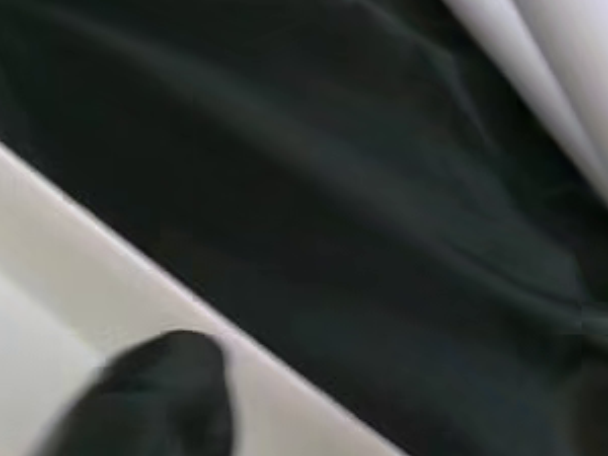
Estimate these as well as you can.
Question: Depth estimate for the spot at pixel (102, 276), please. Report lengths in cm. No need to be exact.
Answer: 17

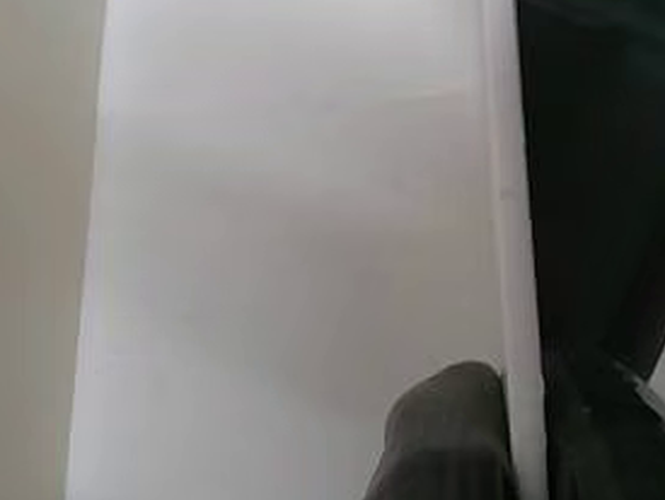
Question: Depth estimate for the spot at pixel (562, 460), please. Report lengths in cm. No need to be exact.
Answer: 7

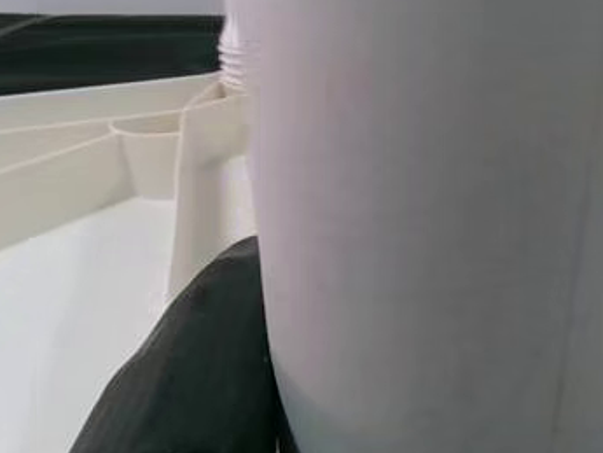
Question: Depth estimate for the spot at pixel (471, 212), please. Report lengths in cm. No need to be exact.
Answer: 5

